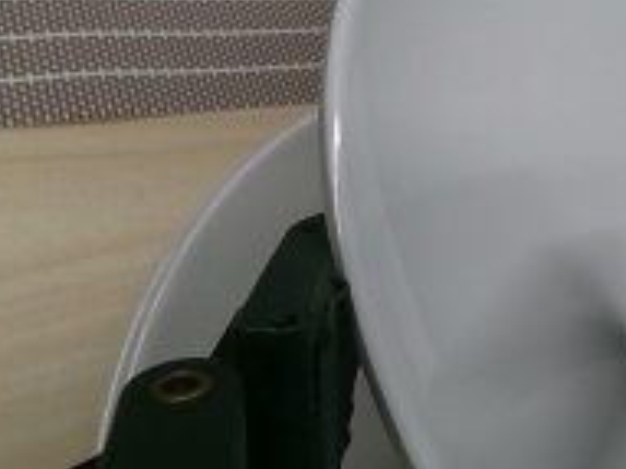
So how far away from us is the surface at (342, 250) in this picture in m?
0.09
between the surface at (375, 50) and the surface at (204, 414) which is further from camera
surface at (375, 50)
Work out how far the surface at (483, 50) is from the camera's viewpoint. I need it in m.
0.13
I'd like the distance from the camera to the surface at (509, 136). I need it in m.
0.12
For the surface at (47, 221) and the surface at (109, 37), whose distance to the camera is larger?
surface at (109, 37)
How far is the surface at (509, 136) from the surface at (342, 250) in m?
0.05
how far the surface at (47, 221) from the surface at (483, 50)
I need it in m.
0.10
